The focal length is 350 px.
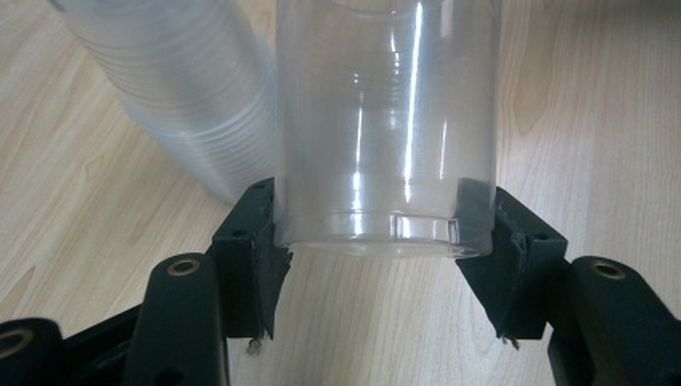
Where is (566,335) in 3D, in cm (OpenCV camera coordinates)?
(4.5, 2.8, 6.8)

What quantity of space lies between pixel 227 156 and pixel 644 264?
0.246 meters

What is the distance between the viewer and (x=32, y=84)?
28.3 cm

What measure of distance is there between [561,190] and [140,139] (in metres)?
0.296

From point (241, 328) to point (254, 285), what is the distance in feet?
0.037

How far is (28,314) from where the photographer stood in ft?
0.700

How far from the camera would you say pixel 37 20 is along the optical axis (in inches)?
12.27

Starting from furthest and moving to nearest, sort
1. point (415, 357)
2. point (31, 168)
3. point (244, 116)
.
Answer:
point (31, 168) → point (415, 357) → point (244, 116)

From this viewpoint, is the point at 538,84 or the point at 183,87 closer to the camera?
the point at 183,87

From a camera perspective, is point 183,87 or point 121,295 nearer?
point 183,87

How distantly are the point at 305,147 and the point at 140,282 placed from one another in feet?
0.638

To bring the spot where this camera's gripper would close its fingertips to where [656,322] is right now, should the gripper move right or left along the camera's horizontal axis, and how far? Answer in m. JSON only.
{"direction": "right", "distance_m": 0.040}

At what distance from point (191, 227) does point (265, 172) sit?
7.0 cm

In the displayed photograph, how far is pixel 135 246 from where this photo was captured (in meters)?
0.226

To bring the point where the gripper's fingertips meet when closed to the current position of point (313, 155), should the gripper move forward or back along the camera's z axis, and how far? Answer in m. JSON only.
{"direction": "back", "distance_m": 0.038}

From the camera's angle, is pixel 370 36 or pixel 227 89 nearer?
pixel 370 36

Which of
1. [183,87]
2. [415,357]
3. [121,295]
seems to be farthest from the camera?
[121,295]

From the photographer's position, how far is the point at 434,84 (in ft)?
0.235

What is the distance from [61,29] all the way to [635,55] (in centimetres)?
47.4

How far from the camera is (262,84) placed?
0.521 ft

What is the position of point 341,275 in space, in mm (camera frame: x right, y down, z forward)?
(0, 50, 212)

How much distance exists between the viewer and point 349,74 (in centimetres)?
7.2

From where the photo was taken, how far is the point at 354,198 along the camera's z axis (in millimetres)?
72

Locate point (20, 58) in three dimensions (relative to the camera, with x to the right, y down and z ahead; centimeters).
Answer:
(-27.2, -11.4, 29.5)

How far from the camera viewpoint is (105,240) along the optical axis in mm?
229

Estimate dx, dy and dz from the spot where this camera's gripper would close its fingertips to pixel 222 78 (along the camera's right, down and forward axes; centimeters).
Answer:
(-5.6, -5.3, 2.4)

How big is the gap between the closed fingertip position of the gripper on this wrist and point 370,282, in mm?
107
